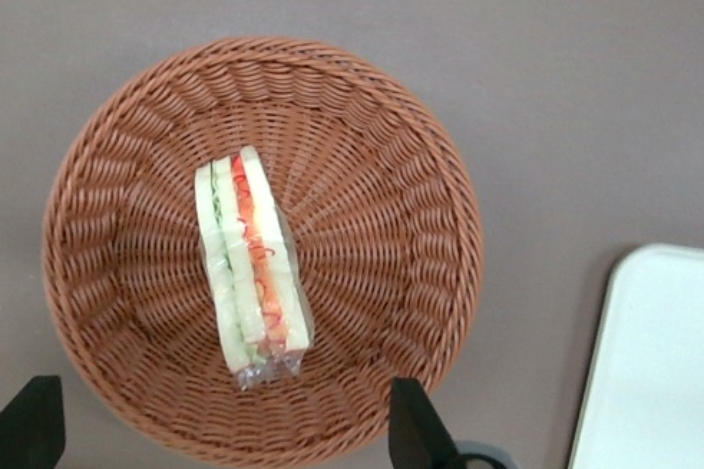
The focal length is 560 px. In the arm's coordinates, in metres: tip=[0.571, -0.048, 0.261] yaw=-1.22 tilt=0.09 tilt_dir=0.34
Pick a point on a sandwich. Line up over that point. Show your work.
Sandwich: at (251, 266)
Where the gripper would land: (248, 281)
Offset right in the image: about 0.001 m
Offset up in the image: about 0.007 m
Image right, in the arm's axes = (cos(yaw), sin(yaw)) = (cos(-1.22), sin(-1.22)) = (0.344, -0.939)
Image up, in the arm's axes = (-sin(yaw), cos(yaw)) = (0.939, 0.344)
Move = offset right * image right + offset up * image up = 0.001 * (0.344, -0.939) + 0.007 * (0.939, 0.344) = (0.007, 0.001) m
Goal = tip + move = (0.571, -0.048) + (0.007, 0.001) = (0.578, -0.047) m
Distance to move = sqrt(0.007^2 + 0.001^2) = 0.007 m
Lined up already (within 0.02 m)? 0.007 < 0.02, so yes
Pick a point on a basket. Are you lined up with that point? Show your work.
Basket: at (412, 194)
Where the gripper would land: (248, 281)
Offset right in the image: about 0.113 m
Offset up in the image: about 0.044 m
Image right, in the arm's axes = (cos(yaw), sin(yaw)) = (cos(-1.22), sin(-1.22)) = (0.344, -0.939)
Image up, in the arm's axes = (-sin(yaw), cos(yaw)) = (0.939, 0.344)
Move = offset right * image right + offset up * image up = 0.113 * (0.344, -0.939) + 0.044 * (0.939, 0.344) = (0.080, -0.091) m
Goal = tip + move = (0.571, -0.048) + (0.080, -0.091) = (0.651, -0.139) m
Distance to move = sqrt(0.080^2 + (-0.091)^2) = 0.121 m
Lined up (within 0.02 m)? 0.121 >= 0.02, so no
